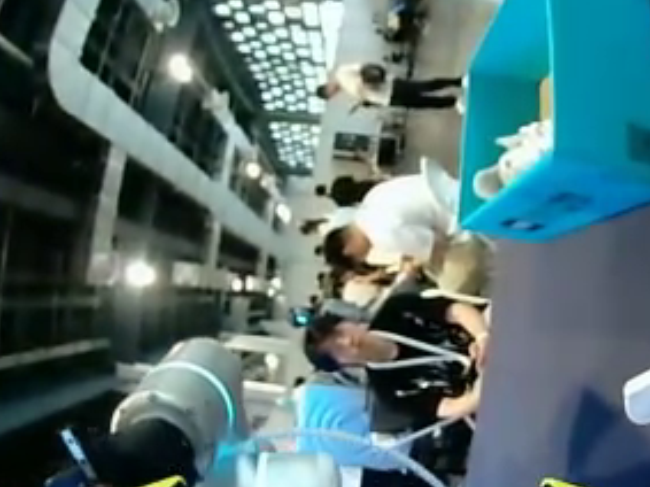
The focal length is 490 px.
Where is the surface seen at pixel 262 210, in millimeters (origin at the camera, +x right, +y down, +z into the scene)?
(-1054, -577, 8188)

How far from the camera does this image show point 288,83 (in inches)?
312.60

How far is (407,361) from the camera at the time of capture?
1.616 m

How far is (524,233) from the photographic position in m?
0.673

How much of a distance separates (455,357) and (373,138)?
18.733 ft

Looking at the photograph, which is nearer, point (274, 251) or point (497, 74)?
point (497, 74)

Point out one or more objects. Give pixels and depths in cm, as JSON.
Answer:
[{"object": "teal box", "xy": [584, 93], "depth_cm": 39.2}]

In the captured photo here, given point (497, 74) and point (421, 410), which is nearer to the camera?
point (497, 74)

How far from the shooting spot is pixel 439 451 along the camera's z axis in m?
3.098

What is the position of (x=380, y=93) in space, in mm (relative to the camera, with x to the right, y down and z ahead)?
(556, -1607, 4938)

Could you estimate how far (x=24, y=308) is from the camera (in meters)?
5.258

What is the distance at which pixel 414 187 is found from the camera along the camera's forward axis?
7.214 feet

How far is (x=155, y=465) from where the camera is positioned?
0.309 metres

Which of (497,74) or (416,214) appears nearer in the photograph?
(497,74)

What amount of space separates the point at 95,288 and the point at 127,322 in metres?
0.900

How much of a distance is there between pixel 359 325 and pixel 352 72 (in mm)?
3984

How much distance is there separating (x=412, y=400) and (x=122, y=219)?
6.599 meters

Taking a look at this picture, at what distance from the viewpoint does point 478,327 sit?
151.0 cm
